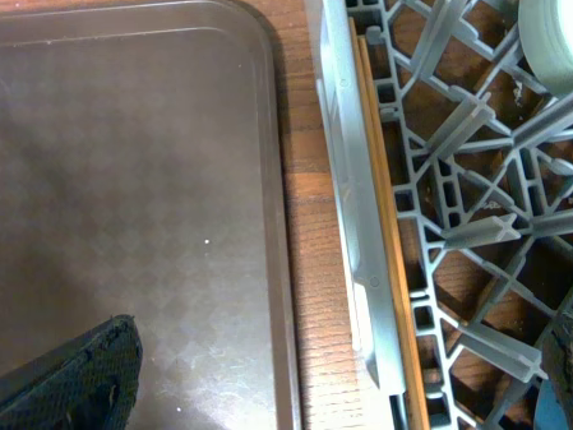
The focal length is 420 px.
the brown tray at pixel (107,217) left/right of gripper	Left.
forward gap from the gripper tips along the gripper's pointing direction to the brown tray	6 inches.
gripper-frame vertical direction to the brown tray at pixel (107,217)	Down.
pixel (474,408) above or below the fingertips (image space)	Below.
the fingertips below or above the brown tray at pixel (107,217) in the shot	Below.
